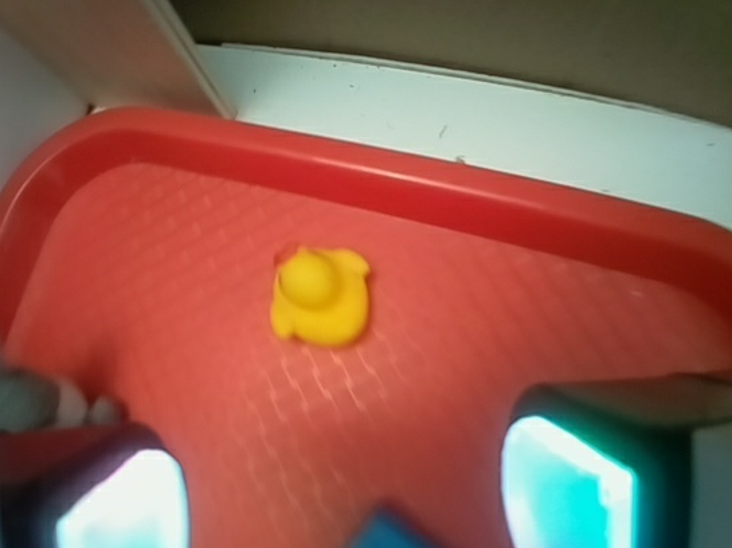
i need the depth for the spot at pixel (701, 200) The spot at pixel (701, 200) sits about 159 mm away.
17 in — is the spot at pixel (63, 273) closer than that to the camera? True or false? True
